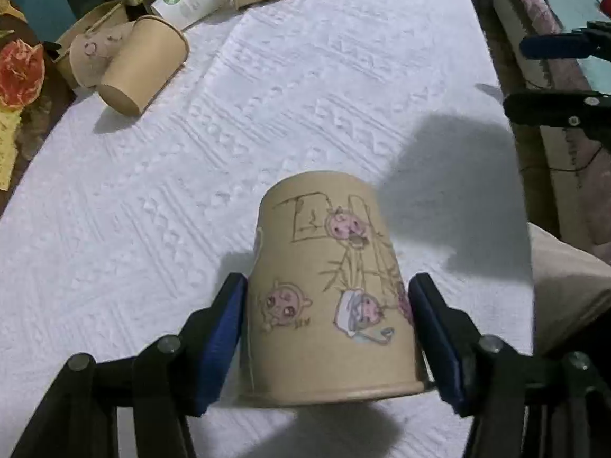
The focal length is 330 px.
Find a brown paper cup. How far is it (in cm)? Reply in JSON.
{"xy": [328, 313], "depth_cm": 8.3}
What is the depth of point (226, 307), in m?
0.09
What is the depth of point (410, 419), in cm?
11.7
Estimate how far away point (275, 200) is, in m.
0.12
